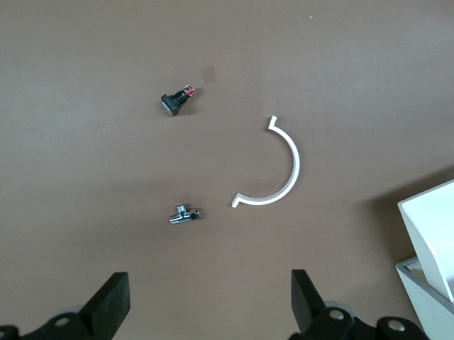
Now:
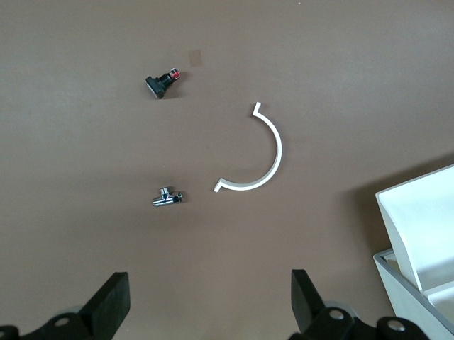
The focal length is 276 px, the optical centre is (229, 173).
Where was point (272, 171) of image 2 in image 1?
[289, 184]
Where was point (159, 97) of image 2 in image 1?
[173, 114]
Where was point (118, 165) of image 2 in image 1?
[134, 184]
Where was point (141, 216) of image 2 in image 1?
[158, 235]
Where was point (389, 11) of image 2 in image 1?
[400, 21]
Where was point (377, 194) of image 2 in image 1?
[399, 203]
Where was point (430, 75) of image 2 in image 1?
[444, 82]
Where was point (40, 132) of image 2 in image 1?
[54, 154]
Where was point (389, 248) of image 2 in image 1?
[413, 257]
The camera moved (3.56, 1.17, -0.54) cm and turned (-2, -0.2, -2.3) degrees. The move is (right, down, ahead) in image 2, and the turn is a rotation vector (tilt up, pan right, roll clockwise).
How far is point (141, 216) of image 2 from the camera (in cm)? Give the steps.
In image 1: (158, 235)
Lens distortion: small
Corrected for the turn = (158, 235) rotated by (2, 0.2, 2.3) degrees = (157, 222)
Disparity in x = 157 - 141 = 16 px
Pixels from centre = 157 - 229 = -72 px
Depth = (focal length * move right - pixels from centre * move ahead) / disparity = (276 * 3.56 - (-72) * (-0.54)) / 16 = (982.56 - 38.88) / 16 = 943.68 / 16 = 59.0 cm
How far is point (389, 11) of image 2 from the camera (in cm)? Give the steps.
In image 1: (400, 21)
Lens distortion: small
Corrected for the turn = (400, 21) rotated by (2, 0.2, 2.3) degrees = (411, 15)
Disparity in x = 411 - 389 = 22 px
Pixels from centre = 411 - 229 = 182 px
Depth = (focal length * move right - pixels from centre * move ahead) / disparity = (276 * 3.56 - 182 * (-0.54)) / 22 = (982.56 - (-98.28)) / 22 = 1080.84 / 22 = 49.1 cm
